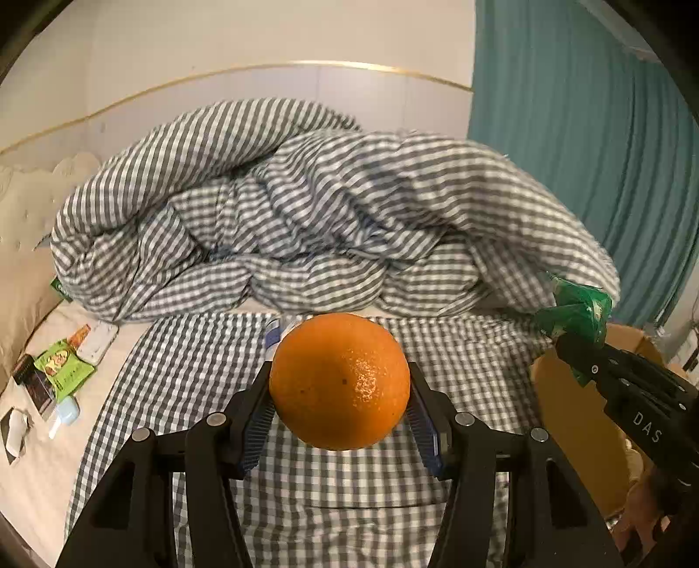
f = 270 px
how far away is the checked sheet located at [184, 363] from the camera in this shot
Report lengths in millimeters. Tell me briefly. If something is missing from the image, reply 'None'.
I'd say 384 millimetres.

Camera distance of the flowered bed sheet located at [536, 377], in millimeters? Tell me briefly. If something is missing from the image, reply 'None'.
None

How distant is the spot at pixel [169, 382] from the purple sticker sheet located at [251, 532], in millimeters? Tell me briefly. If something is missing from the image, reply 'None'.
None

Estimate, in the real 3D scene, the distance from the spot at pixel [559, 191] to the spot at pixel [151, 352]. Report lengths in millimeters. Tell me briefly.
Around 2179 millimetres.

